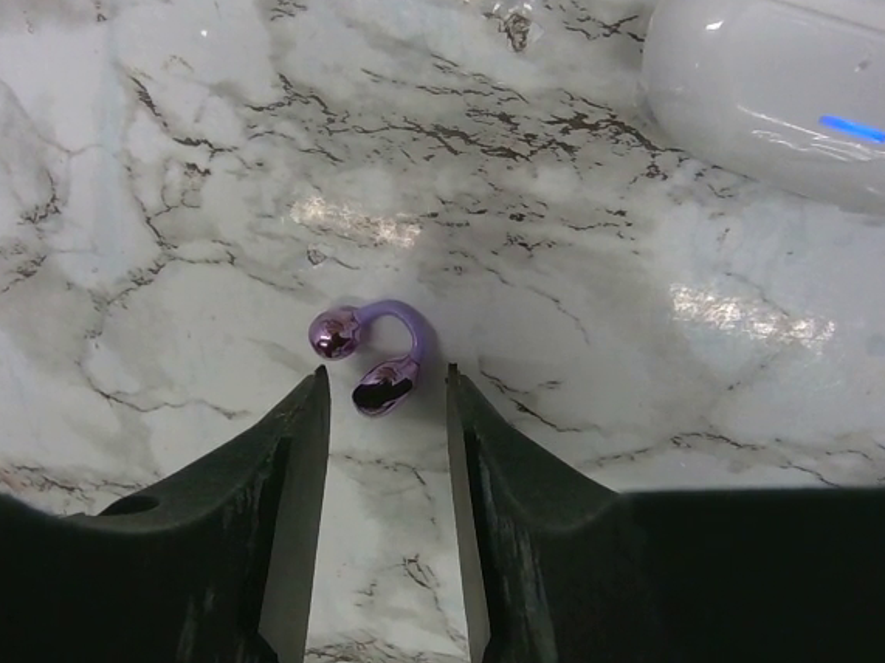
Am I to the right of the charging case near [774, 61], meaning I should slide left? Return a boolean.
False

What is the remaining forward travel for the fingers to reach the charging case near [774, 61]? Tell me briefly.
0.8cm along the approach axis.

whats the distance gripper tips -> the purple earbud near [385, 386]
Tell me briefly.
It's 0.2cm.

